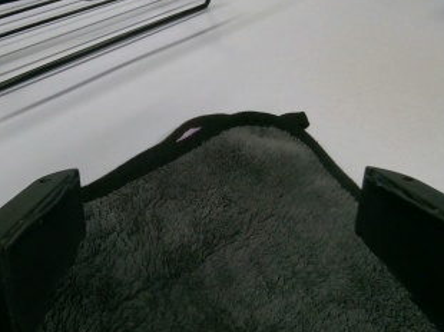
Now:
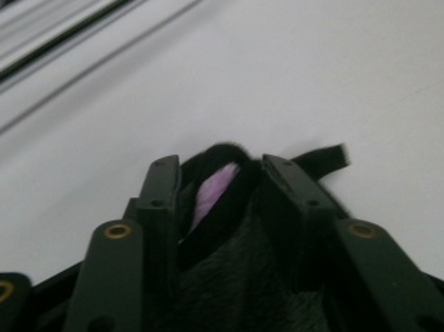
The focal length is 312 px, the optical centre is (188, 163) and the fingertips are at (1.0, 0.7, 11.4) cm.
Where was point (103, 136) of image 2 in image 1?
[135, 102]
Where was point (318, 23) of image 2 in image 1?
[290, 49]
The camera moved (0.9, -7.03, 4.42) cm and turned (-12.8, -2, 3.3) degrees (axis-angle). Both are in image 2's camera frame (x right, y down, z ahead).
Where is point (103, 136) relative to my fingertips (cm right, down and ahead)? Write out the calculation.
Same point in image 1: (135, 102)
Lens distortion: small
With the camera's turn undone = (135, 102) rotated by (12.8, 2, -3.3) degrees = (137, 29)
Parallax in y = 29 − 136 = -107 px
Pixels from centre = 29 − 163 = -134 px
Depth = (focal length × move down − pixels from centre × move ahead) ÷ parallax = (312 × (-7.03) − (-134) × 4.42) ÷ (-107) = (-2193.36 − (-592.28)) ÷ (-107) = -1601.08 ÷ (-107) = 15.0 cm
Right of the camera = (x − centre x) × depth ÷ focal length = (103 − 188) × 15.0 ÷ 312 = -4.1 cm
Down from the camera = (y − centre y) × depth ÷ focal length = (136 − 163) × 15.0 ÷ 312 = -1.3 cm
From the fingertips = (right, down, depth) − fingertips = (-4.1, -1.3, 15.0) − (1.0, 0.7, 11.4) = (-5.1, -2.0, 3.6) cm
Between the fingers? no
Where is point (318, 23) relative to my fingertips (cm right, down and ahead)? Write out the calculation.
Same point in image 1: (290, 49)
Lens distortion: small
With the camera's turn undone = (290, 49) rotated by (12.8, 2, -3.3) degrees = (306, -48)
Parallax in y = -48 − 23 = -71 px
Pixels from centre = -48 − 163 = -211 px
Depth = (focal length × move down − pixels from centre × move ahead) ÷ parallax = (312 × (-7.03) − (-211) × 4.42) ÷ (-71) = (-2193.36 − (-932.62)) ÷ (-71) = -1260.74 ÷ (-71) = 17.8 cm
Right of the camera = (x − centre x) × depth ÷ focal length = (318 − 188) × 17.8 ÷ 312 = 7.4 cm
Down from the camera = (y − centre y) × depth ÷ focal length = (23 − 163) × 17.8 ÷ 312 = -8.0 cm
From the fingertips = (right, down, depth) − fingertips = (7.4, -8.0, 17.8) − (1.0, 0.7, 11.4) = (6.4, -8.7, 6.4) cm
Between the fingers? no
